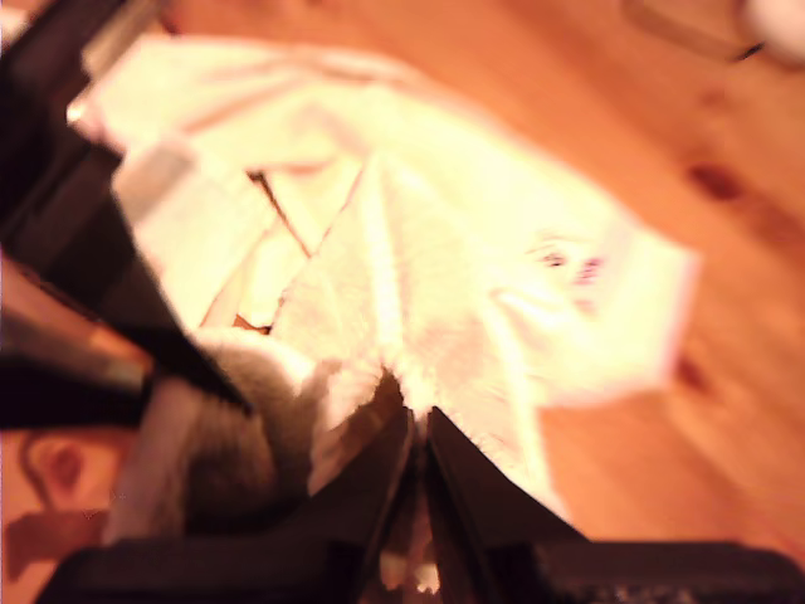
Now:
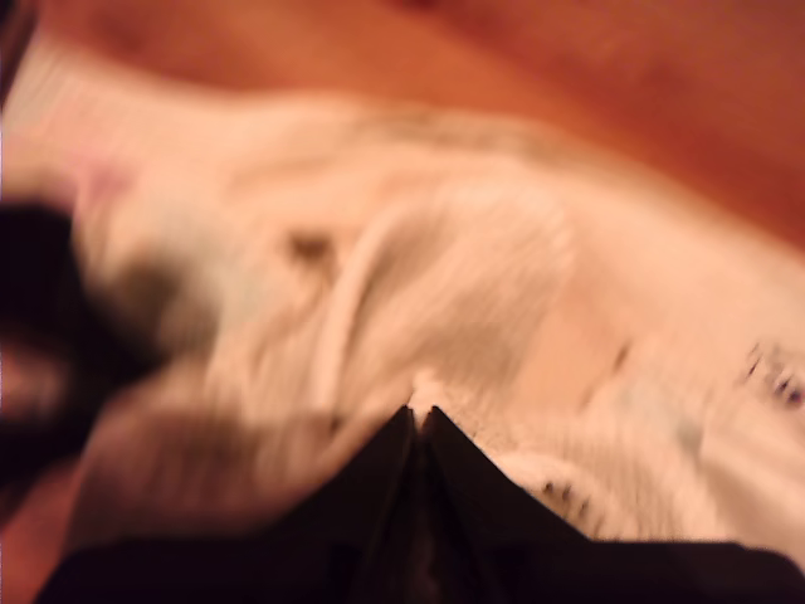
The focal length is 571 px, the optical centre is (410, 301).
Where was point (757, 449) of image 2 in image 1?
[451, 114]
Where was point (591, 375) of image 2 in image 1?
[370, 70]
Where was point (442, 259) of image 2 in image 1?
out of view
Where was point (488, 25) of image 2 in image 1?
out of view
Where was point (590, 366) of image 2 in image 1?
[370, 65]
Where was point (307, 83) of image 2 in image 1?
out of view
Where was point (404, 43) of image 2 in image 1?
out of view
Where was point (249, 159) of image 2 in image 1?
out of view
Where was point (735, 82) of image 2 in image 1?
out of view
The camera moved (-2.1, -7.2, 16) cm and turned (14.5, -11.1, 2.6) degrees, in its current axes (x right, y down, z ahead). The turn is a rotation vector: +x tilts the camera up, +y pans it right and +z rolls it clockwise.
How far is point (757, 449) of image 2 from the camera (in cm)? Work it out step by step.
Same point in image 1: (451, 114)
Lens distortion: small
Without the rotation = (451, 114) rotated by (-14.5, 11.1, -2.6) degrees = (556, 258)
Shift in x = 556 − 757 = -201 px
Pixels from centre = 556 − 410 = 146 px
Depth = (focal length × move right − pixels from centre × move ahead) ÷ shift = (571 × (-2.1) − 146 × 16) ÷ (-201) = (-1199.1 − 2336) ÷ (-201) = -3535.1 ÷ (-201) = 17.6 cm
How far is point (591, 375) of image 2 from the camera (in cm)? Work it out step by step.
Same point in image 1: (370, 70)
Lens distortion: small
Without the rotation = (370, 70) rotated by (-14.5, 11.1, -2.6) degrees = (474, 225)
Shift in y = 225 − 375 = -150 px
Pixels from centre = 225 − 301 = -76 px
Depth = (focal length × move down − pixels from centre × move ahead) ÷ shift = (571 × (-7.2) − (-76) × 16) ÷ (-150) = (-4111.2 − (-1216)) ÷ (-150) = -2895.2 ÷ (-150) = 19.3 cm
